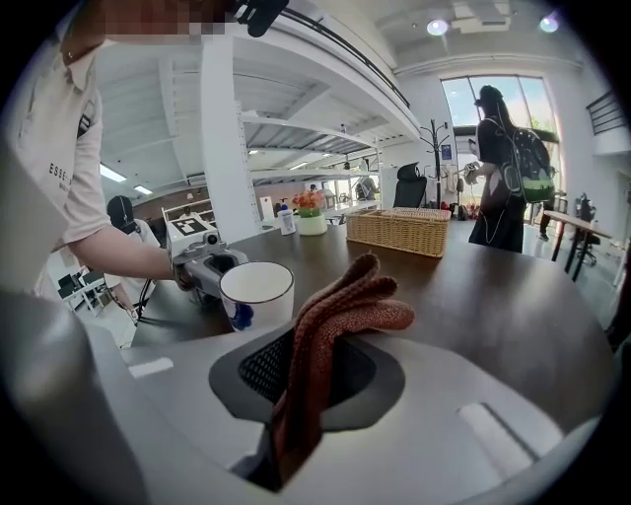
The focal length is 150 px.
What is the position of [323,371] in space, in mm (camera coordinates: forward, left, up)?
(76, -6, -76)

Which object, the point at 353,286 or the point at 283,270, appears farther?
the point at 283,270

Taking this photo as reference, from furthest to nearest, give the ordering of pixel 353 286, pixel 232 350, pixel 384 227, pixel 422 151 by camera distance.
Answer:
pixel 422 151 → pixel 384 227 → pixel 353 286 → pixel 232 350

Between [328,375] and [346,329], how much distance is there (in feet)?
0.122

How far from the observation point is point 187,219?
0.773 ft

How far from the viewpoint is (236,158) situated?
0.779 metres

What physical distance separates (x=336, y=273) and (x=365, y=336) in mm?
252

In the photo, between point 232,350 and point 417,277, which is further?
point 417,277

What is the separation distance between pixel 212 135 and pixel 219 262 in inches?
35.89

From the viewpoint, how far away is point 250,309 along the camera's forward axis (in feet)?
0.422

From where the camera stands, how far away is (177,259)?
18.7 cm

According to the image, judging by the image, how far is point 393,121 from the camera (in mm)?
2484

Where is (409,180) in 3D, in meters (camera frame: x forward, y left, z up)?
(1.274, -0.963, 0.676)

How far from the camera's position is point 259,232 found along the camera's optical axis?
3.259 ft

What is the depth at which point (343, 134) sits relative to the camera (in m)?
1.466

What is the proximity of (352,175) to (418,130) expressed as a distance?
13.459ft

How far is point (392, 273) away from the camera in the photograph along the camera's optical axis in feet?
0.951

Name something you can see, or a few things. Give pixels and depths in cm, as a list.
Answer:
- cloth (334, 315): 7.8 cm
